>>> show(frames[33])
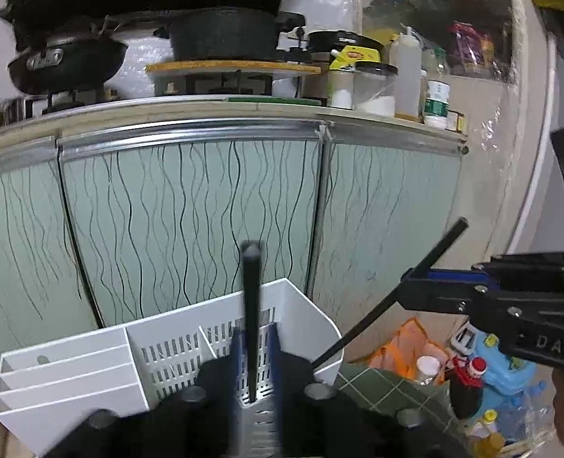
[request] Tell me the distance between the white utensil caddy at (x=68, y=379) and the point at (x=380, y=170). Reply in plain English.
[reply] In the real scene, the white utensil caddy at (x=68, y=379) and the point at (x=380, y=170) are separated by 593 mm, point to point.
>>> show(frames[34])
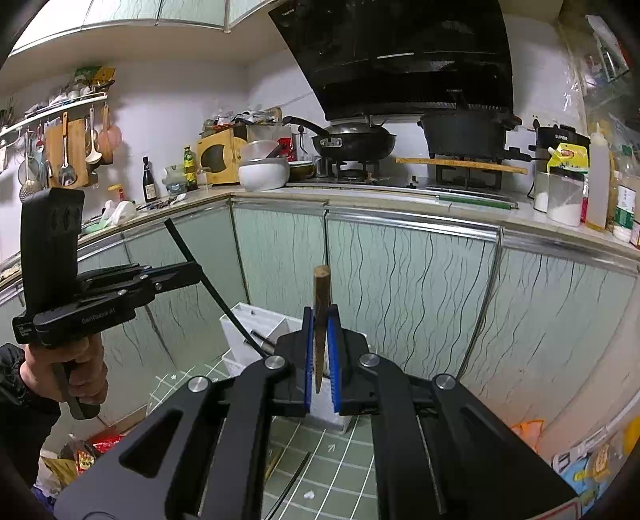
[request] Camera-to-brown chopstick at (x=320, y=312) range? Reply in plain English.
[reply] The z-distance from the camera to the brown chopstick at (x=320, y=312) is 111 mm.
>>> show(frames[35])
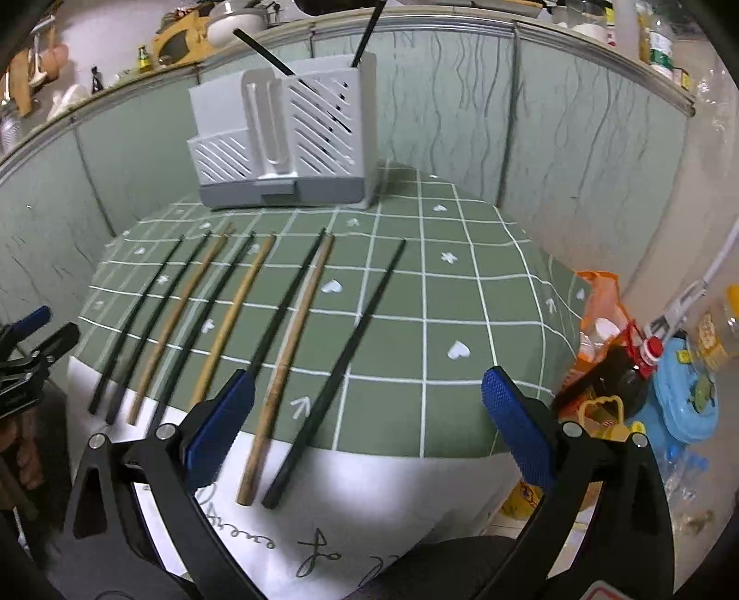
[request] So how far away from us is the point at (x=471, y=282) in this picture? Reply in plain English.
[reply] From the lens, the point at (x=471, y=282) is about 228 mm away.
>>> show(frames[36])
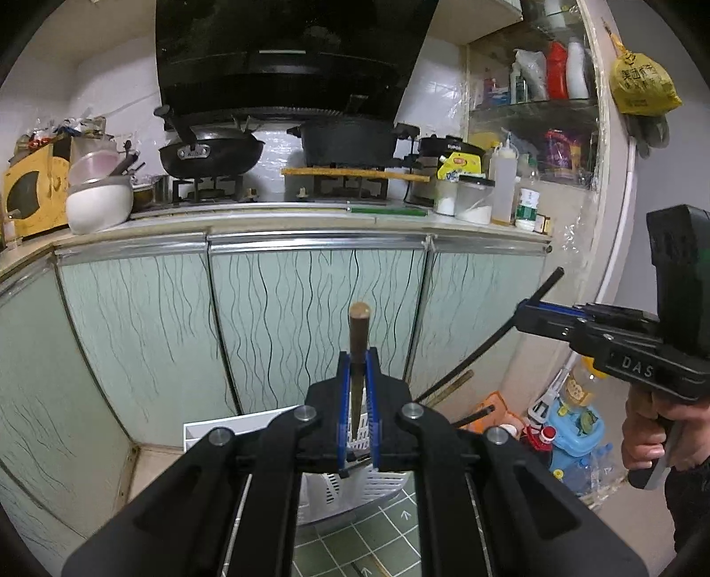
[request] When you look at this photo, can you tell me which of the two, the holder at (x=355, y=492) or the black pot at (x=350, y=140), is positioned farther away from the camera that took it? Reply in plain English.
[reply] From the camera's viewpoint, the farther of the holder at (x=355, y=492) and the black pot at (x=350, y=140) is the black pot.
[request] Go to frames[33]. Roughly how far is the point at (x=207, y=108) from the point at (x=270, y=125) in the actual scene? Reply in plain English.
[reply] In the real scene, the point at (x=207, y=108) and the point at (x=270, y=125) are separated by 107 mm, point to point.
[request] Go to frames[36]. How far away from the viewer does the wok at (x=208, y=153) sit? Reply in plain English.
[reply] The camera's distance to the wok at (x=208, y=153) comes out to 526 mm.
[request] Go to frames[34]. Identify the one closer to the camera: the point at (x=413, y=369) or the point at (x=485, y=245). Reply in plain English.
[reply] Depth-wise, of the point at (x=413, y=369) and the point at (x=485, y=245), the nearer is the point at (x=485, y=245).
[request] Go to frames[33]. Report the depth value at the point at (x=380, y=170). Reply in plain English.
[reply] The distance from the camera to the point at (x=380, y=170) is 575 mm.
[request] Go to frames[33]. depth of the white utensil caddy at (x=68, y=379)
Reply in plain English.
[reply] The estimated depth of the white utensil caddy at (x=68, y=379) from the camera is 124 mm.
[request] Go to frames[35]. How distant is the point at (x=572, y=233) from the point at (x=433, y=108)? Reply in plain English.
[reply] From the point at (x=433, y=108) to the point at (x=572, y=233) it is 419 mm.
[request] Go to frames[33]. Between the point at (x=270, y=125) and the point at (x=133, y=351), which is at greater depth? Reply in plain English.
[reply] When the point at (x=270, y=125) and the point at (x=133, y=351) are compared by camera distance, the farther is the point at (x=270, y=125).
